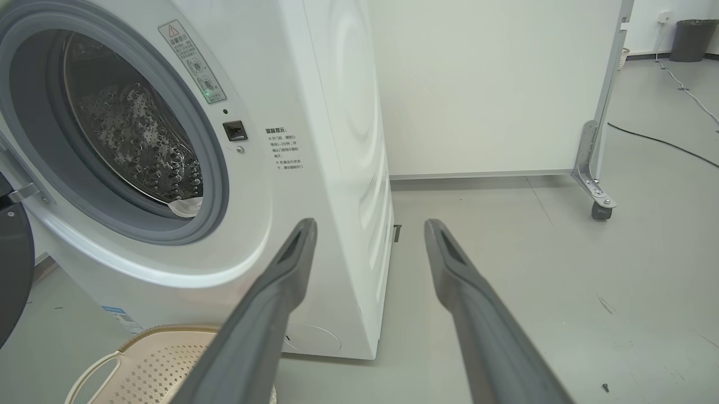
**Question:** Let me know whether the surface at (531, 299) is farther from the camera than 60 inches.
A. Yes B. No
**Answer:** B

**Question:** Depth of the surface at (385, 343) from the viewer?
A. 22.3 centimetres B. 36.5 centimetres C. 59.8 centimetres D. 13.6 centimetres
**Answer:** C

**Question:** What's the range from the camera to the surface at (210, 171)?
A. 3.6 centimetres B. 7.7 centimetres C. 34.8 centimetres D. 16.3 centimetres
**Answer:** C

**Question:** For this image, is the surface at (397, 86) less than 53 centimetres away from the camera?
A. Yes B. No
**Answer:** B

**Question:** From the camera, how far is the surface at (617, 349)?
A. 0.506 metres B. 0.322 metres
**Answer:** A

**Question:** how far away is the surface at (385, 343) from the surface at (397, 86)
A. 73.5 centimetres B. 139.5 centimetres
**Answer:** A

